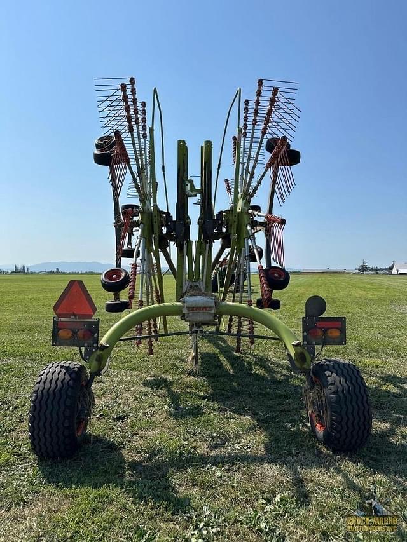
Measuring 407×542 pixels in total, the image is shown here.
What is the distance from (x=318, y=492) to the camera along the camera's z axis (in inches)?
115

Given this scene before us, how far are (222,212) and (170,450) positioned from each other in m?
3.59

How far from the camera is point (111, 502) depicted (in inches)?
110

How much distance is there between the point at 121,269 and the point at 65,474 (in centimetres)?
270

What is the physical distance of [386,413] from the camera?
4.70m

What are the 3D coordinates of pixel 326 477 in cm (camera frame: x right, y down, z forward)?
(100, 168, 311)

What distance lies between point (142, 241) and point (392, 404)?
159 inches

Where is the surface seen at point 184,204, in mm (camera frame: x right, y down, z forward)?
(-284, -977, 5590)

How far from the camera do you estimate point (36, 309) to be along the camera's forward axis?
15.5m

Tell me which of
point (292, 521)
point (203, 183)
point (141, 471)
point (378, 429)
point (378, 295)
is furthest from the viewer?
point (378, 295)

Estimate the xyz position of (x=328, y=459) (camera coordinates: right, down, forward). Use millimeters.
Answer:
(1120, 1687, 3424)

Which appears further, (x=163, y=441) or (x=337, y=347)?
(x=337, y=347)

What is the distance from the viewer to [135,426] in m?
4.20

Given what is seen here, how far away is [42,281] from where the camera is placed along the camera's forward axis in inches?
1890

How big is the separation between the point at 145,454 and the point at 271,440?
4.15 feet

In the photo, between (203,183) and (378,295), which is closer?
(203,183)

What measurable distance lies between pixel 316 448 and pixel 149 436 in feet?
5.47

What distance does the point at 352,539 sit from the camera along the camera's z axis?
2422 mm

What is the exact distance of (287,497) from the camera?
2.86 meters

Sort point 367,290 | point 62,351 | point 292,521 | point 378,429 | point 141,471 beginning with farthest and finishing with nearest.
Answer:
1. point 367,290
2. point 62,351
3. point 378,429
4. point 141,471
5. point 292,521

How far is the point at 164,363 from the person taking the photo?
23.0 feet

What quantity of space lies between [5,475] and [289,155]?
5.34 metres

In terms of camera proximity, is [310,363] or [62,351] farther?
[62,351]
